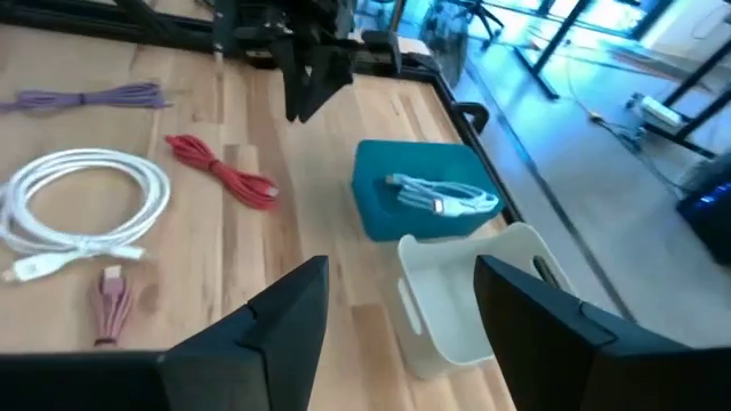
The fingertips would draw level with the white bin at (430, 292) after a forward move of eleven inches.
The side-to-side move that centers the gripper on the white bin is two inches to the right.
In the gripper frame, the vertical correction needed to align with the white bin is eight inches down.
